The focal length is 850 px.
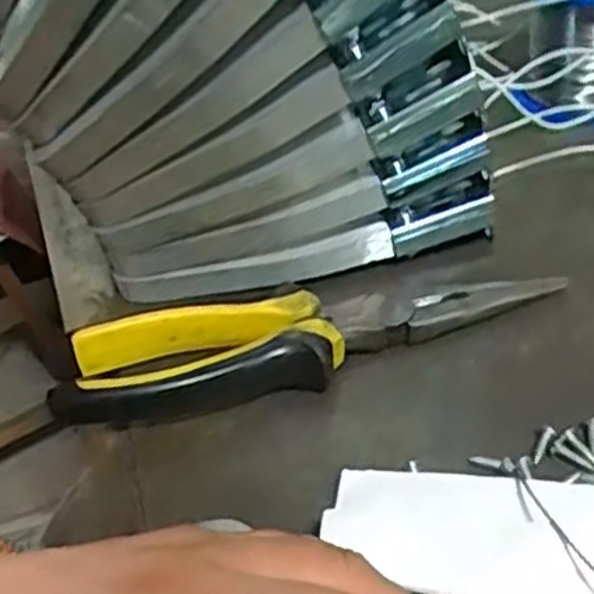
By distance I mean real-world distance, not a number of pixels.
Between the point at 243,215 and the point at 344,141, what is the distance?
0.156 ft

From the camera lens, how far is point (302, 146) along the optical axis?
1.049 feet

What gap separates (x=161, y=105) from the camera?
0.301 meters

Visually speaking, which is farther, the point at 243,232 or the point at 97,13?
the point at 243,232

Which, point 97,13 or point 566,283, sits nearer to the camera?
point 97,13

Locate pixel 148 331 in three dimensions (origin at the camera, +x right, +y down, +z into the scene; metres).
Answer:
(-0.055, 0.013, 0.317)

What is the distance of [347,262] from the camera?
35.3cm

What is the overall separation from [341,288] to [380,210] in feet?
0.116

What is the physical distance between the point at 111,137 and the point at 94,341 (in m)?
0.074

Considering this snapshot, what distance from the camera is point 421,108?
321 mm

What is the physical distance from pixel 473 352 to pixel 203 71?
14.0cm

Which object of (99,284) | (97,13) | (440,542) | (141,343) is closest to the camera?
(440,542)

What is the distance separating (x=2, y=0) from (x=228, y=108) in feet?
0.560

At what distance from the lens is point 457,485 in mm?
263

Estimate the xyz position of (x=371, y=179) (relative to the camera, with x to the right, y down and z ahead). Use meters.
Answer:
(0.029, -0.045, 0.332)

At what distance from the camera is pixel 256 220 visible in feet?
1.092

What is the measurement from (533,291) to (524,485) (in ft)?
0.316

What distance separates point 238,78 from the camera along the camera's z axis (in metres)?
0.298

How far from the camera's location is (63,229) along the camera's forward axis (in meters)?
0.409

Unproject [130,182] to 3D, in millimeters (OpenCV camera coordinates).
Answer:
(-63, -43, 323)

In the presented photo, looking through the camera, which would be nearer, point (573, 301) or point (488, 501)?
point (488, 501)

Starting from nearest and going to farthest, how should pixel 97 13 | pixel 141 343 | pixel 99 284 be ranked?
pixel 97 13 < pixel 141 343 < pixel 99 284

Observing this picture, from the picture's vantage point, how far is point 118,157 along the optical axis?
31.5 cm
